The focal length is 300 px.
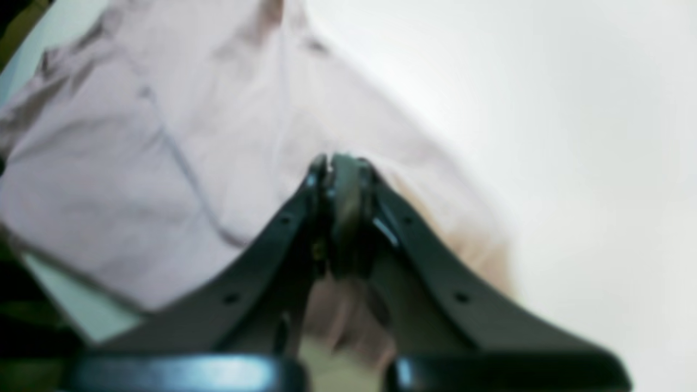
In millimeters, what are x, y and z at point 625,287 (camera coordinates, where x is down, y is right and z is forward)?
(64, 196, 209)

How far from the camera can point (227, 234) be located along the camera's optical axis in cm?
26.2

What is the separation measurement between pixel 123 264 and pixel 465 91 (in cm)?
35.3

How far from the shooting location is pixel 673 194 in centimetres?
22.3

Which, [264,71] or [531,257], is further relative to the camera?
[264,71]

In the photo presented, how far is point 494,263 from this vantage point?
8.84 inches

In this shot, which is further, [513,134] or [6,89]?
[6,89]

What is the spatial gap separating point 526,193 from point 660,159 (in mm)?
107

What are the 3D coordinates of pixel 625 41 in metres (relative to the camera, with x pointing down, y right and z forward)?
(-0.141, 0.251, 0.266)

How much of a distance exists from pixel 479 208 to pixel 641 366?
0.143 metres

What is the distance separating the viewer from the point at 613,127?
0.245 meters

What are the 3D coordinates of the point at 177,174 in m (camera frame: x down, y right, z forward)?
(-0.022, -0.170, 0.294)

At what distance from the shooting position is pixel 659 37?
0.263 metres

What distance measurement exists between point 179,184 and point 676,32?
0.480 metres

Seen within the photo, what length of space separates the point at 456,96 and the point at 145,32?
0.373m

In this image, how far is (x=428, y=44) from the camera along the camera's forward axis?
297 mm

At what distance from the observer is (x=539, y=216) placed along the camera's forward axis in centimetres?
23.2

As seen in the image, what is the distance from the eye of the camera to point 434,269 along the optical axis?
0.211 ft

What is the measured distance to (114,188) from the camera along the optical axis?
302mm

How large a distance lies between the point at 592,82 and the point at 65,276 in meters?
0.516
